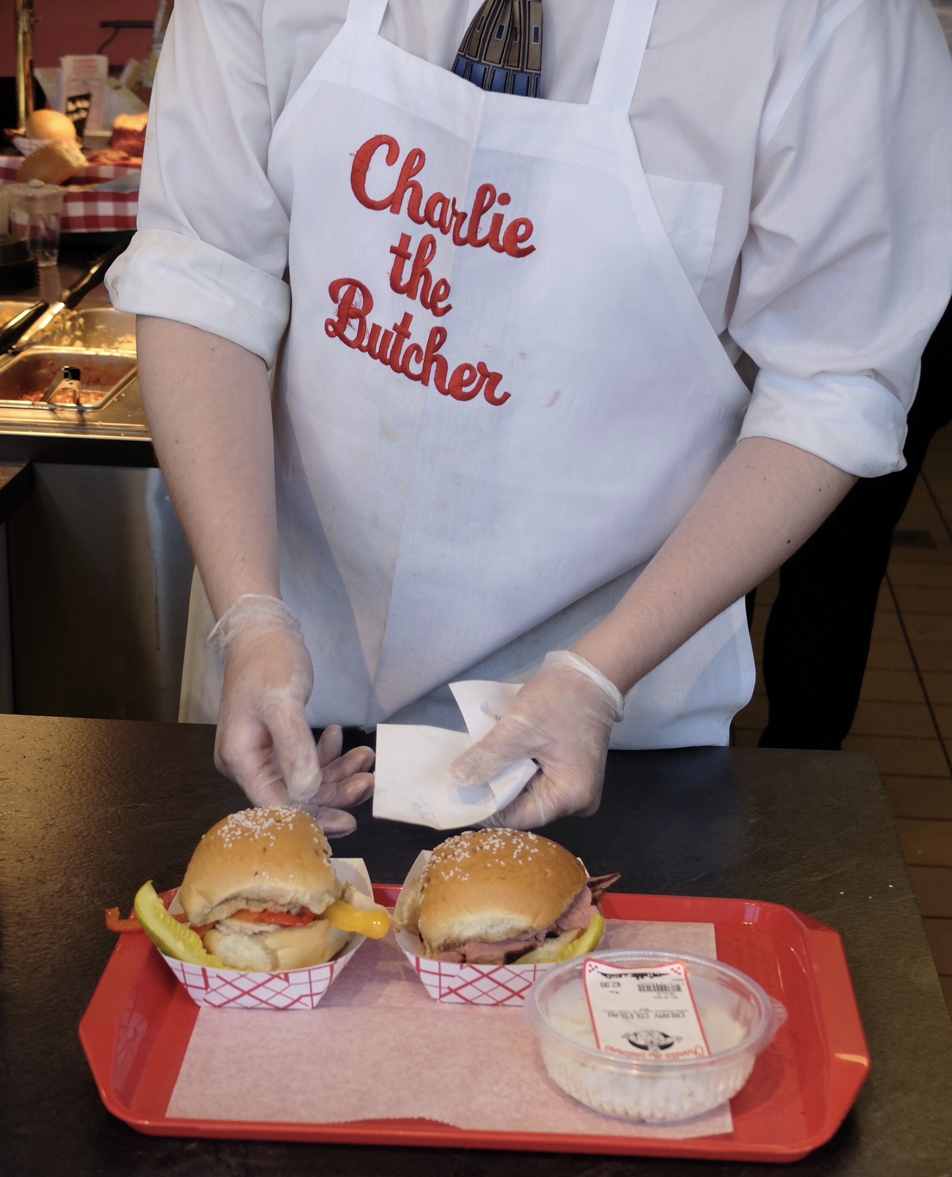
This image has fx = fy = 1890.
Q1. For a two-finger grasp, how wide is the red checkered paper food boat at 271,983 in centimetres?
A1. 10.7 centimeters

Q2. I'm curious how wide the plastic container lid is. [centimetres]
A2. 11.4 centimeters

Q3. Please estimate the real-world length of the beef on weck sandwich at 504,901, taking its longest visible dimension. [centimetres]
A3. 10.5 centimeters

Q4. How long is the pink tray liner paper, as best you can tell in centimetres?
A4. 27.9 centimeters

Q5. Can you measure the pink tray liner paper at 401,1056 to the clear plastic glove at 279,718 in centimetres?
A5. 22.5 centimeters

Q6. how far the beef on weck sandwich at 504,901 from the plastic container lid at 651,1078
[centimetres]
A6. 13.7 centimeters

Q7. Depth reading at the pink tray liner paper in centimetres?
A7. 97.1 centimeters

